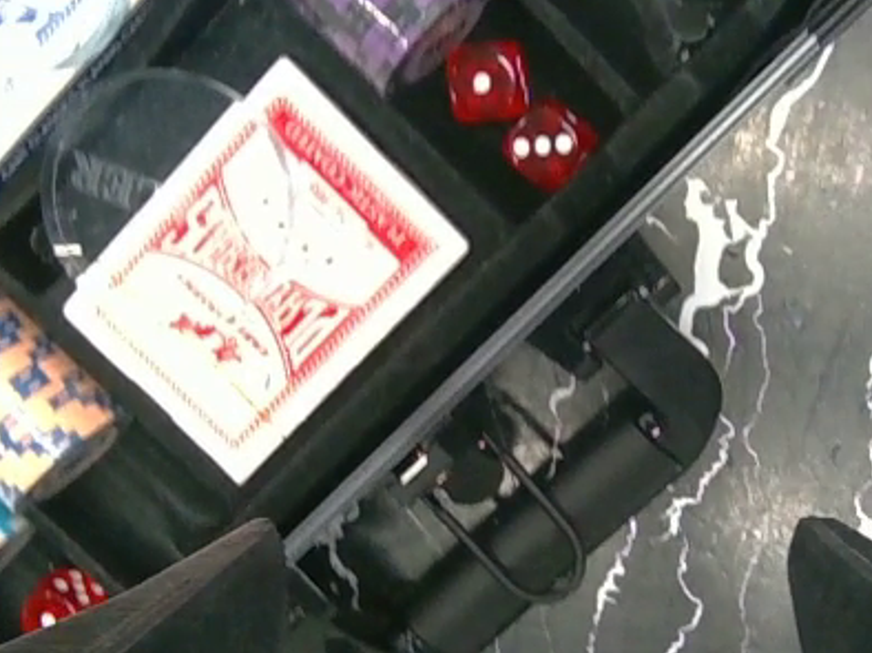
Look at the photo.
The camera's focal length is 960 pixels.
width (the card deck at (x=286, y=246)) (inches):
3.5
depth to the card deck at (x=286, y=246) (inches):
9.5
